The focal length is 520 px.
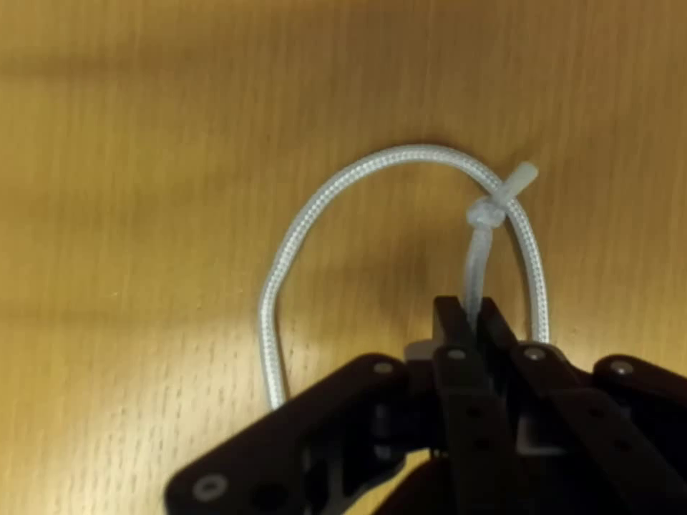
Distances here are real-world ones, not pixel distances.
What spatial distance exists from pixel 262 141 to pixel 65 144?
0.07 meters

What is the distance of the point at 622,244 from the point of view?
189mm

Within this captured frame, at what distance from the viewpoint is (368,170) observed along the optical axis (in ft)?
0.63

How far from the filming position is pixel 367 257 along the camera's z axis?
0.19 meters

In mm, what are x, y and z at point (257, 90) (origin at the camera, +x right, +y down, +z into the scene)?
(-31, -61, 194)

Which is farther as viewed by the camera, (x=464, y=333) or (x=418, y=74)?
(x=418, y=74)

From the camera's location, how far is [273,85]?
0.19 meters

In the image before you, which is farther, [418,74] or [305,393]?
[418,74]

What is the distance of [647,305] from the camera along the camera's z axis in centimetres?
19.0

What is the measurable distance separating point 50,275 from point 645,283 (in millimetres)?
220

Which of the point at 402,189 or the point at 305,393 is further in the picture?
the point at 402,189

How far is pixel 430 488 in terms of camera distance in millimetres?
86

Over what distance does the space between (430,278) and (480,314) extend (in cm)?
3.9

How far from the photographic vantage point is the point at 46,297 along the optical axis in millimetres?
201

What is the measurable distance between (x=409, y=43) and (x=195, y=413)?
0.519 feet

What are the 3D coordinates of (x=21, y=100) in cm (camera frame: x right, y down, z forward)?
(-11.7, -5.7, 19.8)

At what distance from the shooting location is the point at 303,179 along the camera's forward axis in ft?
0.64

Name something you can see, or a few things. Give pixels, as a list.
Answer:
- string (411, 152)
